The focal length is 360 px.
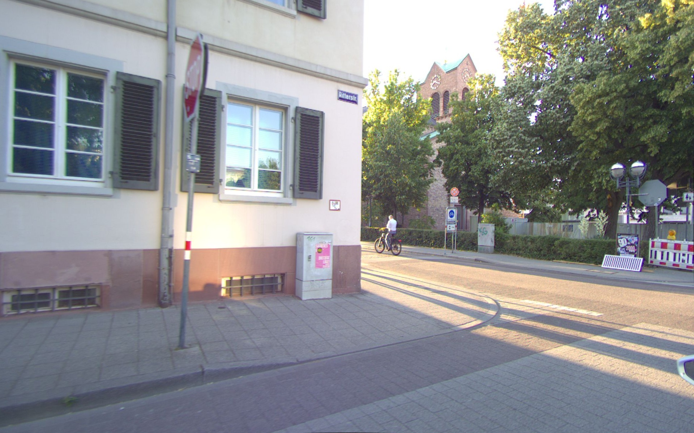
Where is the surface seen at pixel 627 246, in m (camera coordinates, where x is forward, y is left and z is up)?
(13.08, -10.21, -0.96)

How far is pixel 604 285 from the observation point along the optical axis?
837 centimetres

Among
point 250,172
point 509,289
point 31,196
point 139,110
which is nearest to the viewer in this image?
point 31,196

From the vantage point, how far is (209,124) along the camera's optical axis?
5.76m

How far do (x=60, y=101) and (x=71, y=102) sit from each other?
2.28ft

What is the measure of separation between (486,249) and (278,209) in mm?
14076

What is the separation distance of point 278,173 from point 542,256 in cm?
1346

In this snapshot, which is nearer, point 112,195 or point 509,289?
point 112,195

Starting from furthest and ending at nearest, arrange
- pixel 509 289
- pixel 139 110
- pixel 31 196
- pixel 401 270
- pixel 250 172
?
pixel 401 270 → pixel 509 289 → pixel 250 172 → pixel 139 110 → pixel 31 196

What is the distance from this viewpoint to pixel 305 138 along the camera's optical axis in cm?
659

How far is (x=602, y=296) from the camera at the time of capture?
7.16m

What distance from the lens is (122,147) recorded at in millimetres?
5159

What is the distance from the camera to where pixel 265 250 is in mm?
6300

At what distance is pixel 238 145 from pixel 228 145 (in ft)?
0.68

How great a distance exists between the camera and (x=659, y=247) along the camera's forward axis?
13685 millimetres

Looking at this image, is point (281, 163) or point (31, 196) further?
point (281, 163)

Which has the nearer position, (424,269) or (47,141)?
(47,141)

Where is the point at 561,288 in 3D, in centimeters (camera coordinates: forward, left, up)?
(802, -478, -152)

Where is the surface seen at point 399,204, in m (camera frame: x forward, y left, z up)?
(25.91, -3.60, 1.04)

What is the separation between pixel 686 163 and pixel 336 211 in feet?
55.7

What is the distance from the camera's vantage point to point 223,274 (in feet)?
20.1

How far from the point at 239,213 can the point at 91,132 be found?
257 cm

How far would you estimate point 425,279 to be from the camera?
361 inches
